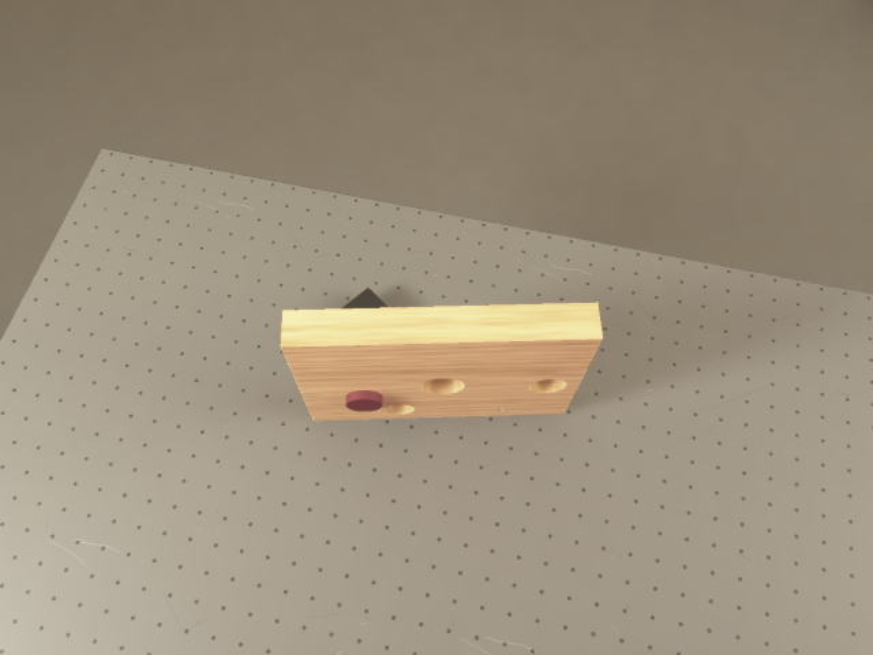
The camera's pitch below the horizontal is 64°.
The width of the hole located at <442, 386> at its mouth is 3 centimetres.
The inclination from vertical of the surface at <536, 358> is 0°.
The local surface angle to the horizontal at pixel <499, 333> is 1°.
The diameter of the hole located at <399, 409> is 2 centimetres.
